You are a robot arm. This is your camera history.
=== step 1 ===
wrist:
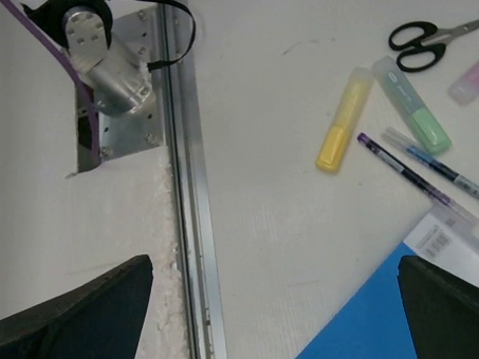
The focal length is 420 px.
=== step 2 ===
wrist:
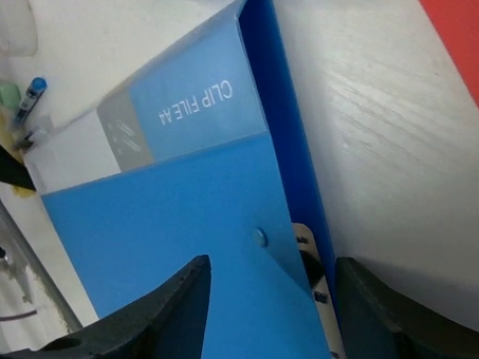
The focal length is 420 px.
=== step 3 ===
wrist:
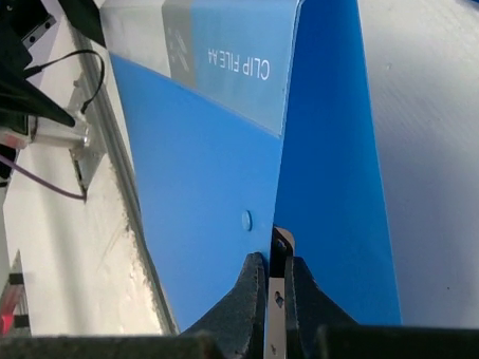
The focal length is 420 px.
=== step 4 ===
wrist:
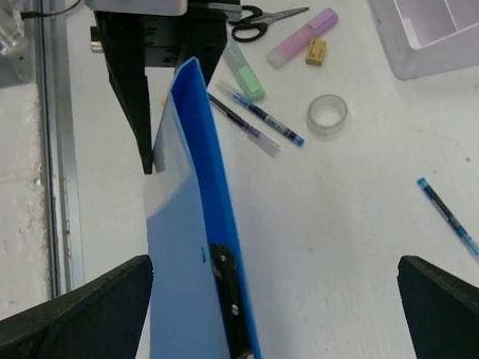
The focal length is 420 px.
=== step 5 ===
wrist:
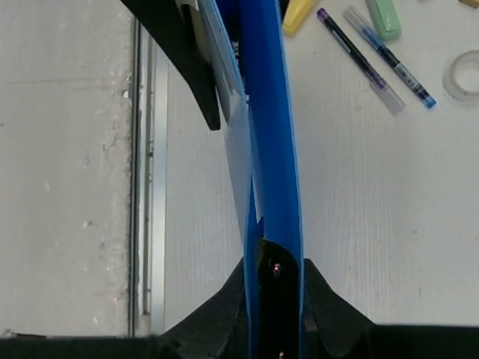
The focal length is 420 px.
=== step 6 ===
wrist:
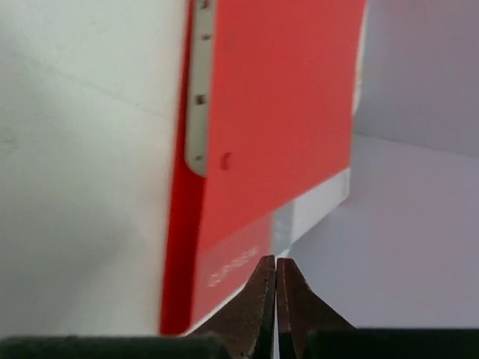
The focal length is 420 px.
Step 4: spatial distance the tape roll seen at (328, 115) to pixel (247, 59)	136 millimeters.
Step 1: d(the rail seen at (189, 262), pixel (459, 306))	372 millimeters.
